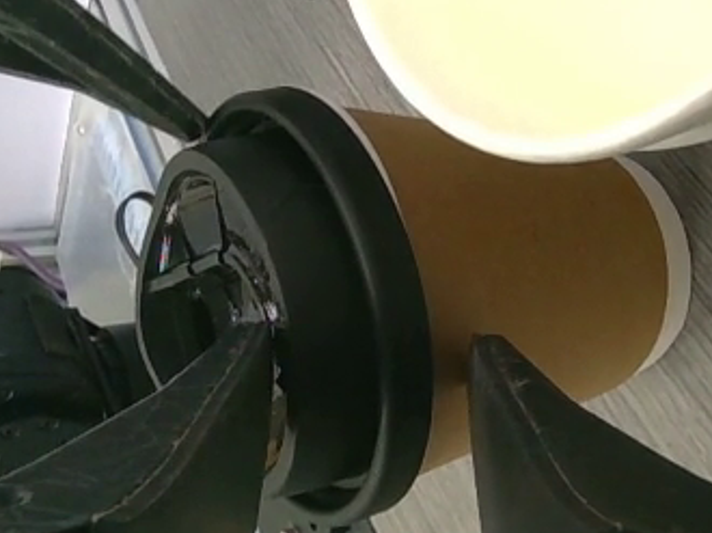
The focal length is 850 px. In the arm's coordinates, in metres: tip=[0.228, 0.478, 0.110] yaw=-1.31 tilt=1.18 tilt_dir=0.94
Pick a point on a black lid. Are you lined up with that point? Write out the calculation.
Black lid: at (277, 227)
Going straight down, the gripper lands at: (573, 330)
Error right in the picture: about -0.005 m
Error up in the picture: about 0.022 m
Picture right, in the arm's axes = (cos(yaw), sin(yaw)) = (cos(-1.31), sin(-1.31)) = (0.258, -0.966)
Picture up, in the arm's axes = (-sin(yaw), cos(yaw)) = (0.966, 0.258)
Move = error right * picture right + error up * picture up = -0.005 * (0.258, -0.966) + 0.022 * (0.966, 0.258) = (0.020, 0.011) m
Goal = tip + move = (0.228, 0.478) + (0.020, 0.011) = (0.248, 0.489) m
Distance to move = sqrt(0.020^2 + 0.011^2) = 0.023 m
Lined up (within 0.02 m)? 0.023 >= 0.02, so no
